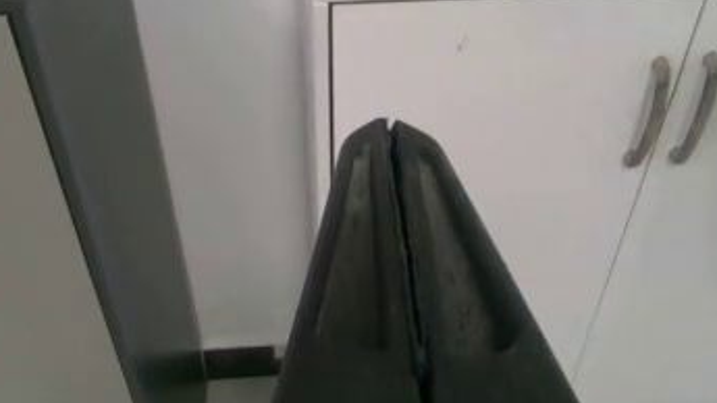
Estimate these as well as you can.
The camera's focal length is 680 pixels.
**Please tell me the depth of the cabinet near (503, 61) as seen from the camera. A rough figure will do.**
41cm

**Estimate, in the real 3D scene, the distance from the cabinet near (503, 61) to point (524, 237). A rough figure will do.**
16cm

**Taking 100cm as the threshold, is point (524, 237) beyond it from the camera? Reply YES or NO.**
NO

**What's the z-distance of point (688, 372) from the camera? A rough figure will do.**
67cm

**So how far is point (607, 374) from point (688, 372)? A rough figure will do.**
9cm

